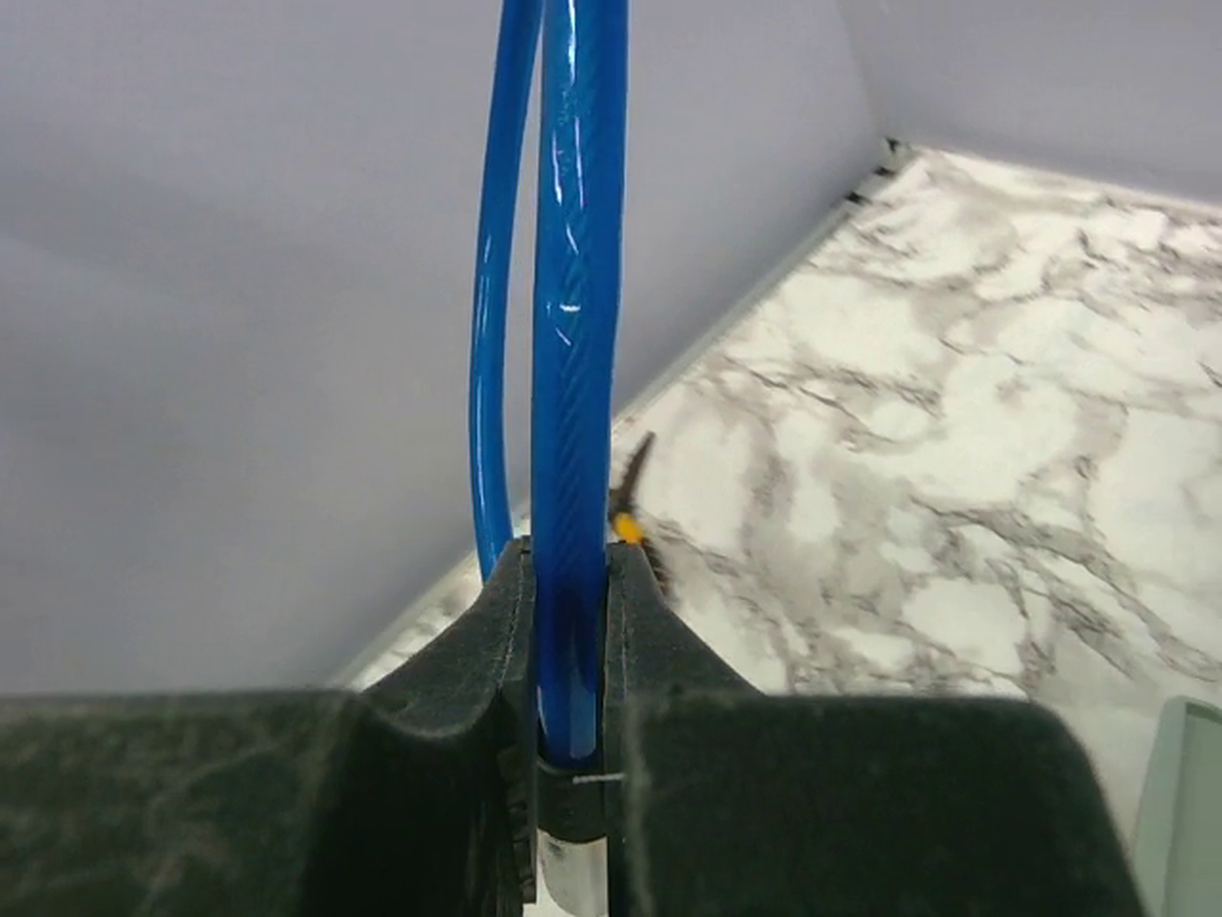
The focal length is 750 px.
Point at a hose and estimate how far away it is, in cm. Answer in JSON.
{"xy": [583, 29], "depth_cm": 10.0}
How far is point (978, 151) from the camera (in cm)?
51.9
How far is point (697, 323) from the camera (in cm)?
60.2
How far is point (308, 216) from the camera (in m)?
0.432
